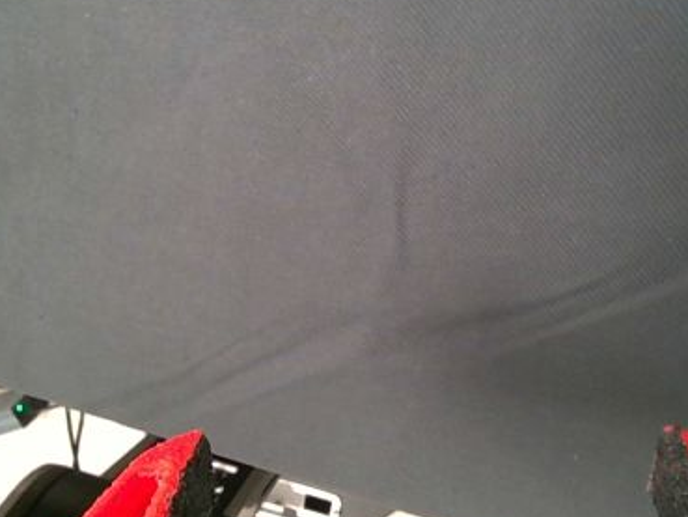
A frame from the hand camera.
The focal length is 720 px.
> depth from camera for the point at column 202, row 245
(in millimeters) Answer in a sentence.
The camera is separated from the point at column 202, row 245 by 187 millimeters.
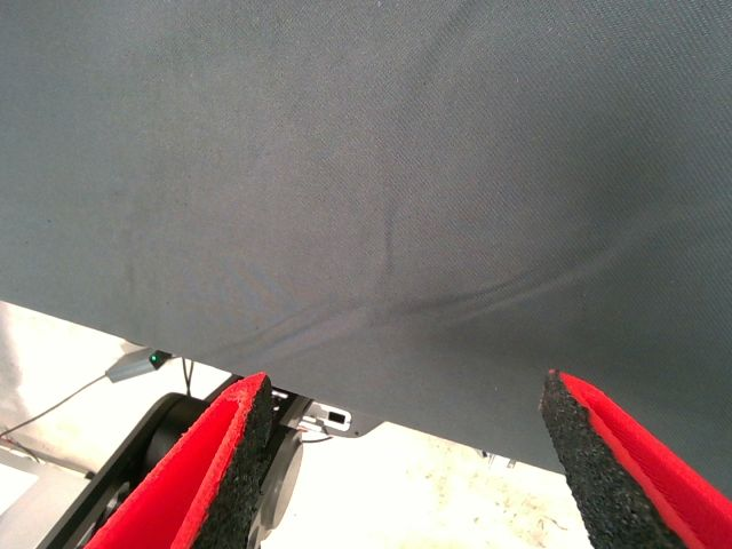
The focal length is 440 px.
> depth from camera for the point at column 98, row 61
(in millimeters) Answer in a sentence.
The camera is separated from the point at column 98, row 61 by 162 millimeters.
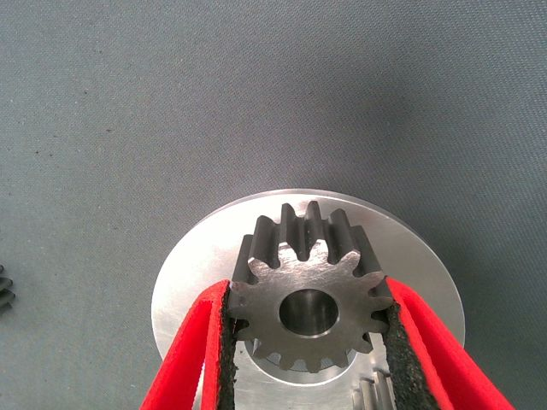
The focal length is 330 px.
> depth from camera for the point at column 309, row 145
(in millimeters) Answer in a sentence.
The camera is separated from the point at column 309, row 145 by 122 millimeters.
